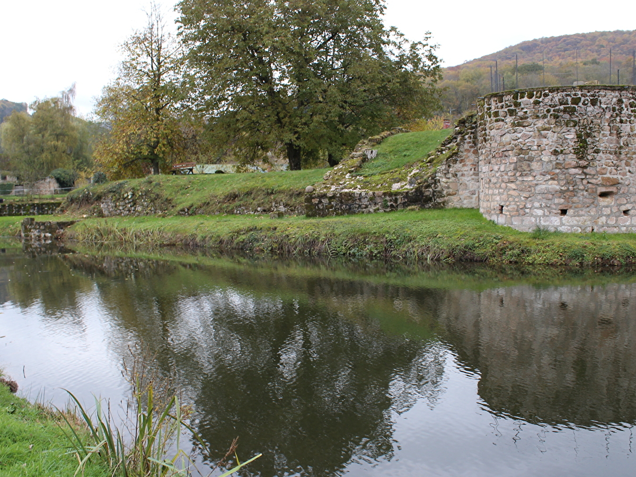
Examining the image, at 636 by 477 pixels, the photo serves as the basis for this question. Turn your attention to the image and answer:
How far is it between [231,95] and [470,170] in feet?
39.8

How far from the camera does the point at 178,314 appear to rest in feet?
32.6

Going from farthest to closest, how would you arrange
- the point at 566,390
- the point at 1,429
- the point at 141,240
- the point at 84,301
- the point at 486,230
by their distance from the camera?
the point at 141,240
the point at 486,230
the point at 84,301
the point at 566,390
the point at 1,429

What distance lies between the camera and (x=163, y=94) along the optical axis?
29.2m

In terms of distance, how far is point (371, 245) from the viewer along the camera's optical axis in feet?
50.9

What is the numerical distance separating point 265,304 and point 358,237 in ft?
20.0

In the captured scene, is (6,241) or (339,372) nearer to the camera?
(339,372)

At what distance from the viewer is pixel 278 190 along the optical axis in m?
22.6

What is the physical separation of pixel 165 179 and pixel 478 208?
17.2m

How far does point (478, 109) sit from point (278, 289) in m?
8.23

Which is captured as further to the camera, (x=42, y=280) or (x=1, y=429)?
(x=42, y=280)

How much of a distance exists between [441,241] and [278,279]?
178 inches

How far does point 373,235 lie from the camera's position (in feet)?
51.7

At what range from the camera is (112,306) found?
11.0 m

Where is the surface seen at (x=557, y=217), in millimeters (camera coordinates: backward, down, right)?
(-13215, -543, 6074)

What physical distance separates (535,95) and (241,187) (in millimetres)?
14249

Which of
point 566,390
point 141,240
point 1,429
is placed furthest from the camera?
point 141,240

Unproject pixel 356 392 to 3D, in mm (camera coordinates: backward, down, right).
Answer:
(-5937, 1733, 433)

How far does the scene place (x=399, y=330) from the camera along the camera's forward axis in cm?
826

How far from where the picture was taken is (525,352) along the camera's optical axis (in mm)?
6961

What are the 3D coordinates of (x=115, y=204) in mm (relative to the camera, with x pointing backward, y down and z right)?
(-27921, -1746, -10471)

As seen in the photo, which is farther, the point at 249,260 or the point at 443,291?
the point at 249,260

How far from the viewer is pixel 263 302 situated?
1058cm
